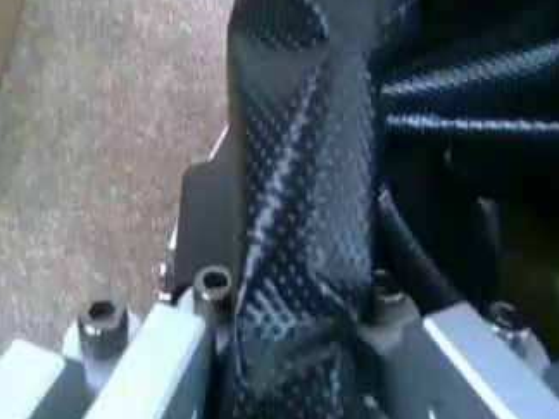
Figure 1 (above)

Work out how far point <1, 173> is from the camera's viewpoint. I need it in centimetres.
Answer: Roughly 34.7 cm.
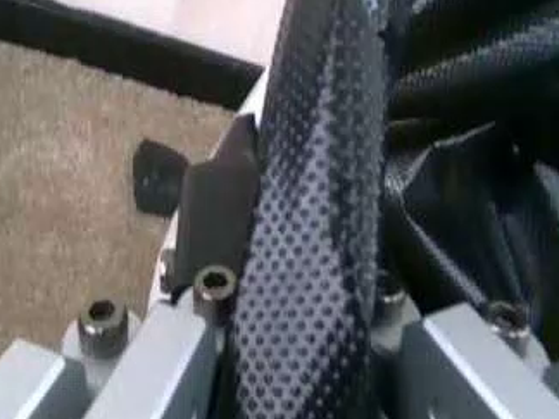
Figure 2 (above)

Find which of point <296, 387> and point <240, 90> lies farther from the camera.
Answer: Point <240, 90>.
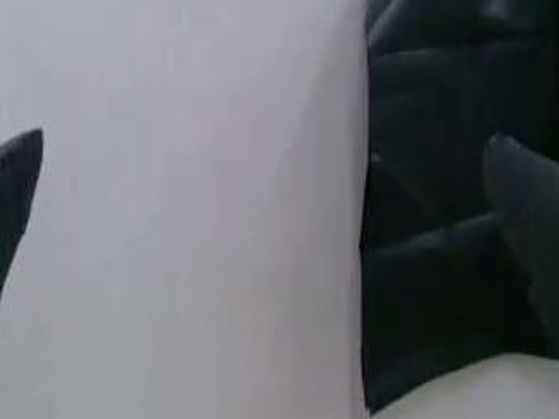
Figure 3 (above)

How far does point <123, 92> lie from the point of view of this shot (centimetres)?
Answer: Roughly 48.6 cm.
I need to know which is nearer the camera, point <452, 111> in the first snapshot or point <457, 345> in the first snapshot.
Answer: Point <457, 345> in the first snapshot.
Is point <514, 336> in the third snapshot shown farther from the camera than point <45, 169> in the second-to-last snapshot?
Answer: Yes.
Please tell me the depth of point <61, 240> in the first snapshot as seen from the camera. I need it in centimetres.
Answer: Roughly 35.5 cm.
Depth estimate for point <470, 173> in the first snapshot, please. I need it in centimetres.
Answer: Roughly 15.3 cm.
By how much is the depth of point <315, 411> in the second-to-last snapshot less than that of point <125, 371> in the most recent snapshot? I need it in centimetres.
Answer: 46.3 cm.
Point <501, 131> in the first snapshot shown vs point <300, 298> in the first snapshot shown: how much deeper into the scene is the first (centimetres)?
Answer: Roughly 5.8 cm.
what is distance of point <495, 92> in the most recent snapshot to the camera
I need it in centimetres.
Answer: Roughly 49.0 cm.
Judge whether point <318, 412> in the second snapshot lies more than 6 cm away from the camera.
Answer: Yes.
